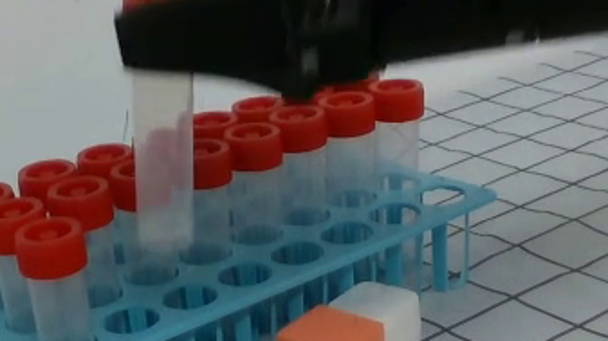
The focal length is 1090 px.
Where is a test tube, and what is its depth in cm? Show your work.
Position in the image: (257, 143)
Endpoints: (253, 123), (253, 242)
Apparent size = 242 − 123 = 119 px
True size ≈ 6.1 cm
Distance = focal length × true size ÷ apparent size = 1090 × 6.1 ÷ 119 = 55.9 cm
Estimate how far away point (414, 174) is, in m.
0.61
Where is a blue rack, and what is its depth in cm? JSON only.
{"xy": [172, 338], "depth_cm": 49.1}
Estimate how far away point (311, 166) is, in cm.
56.4
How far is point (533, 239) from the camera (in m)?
0.65
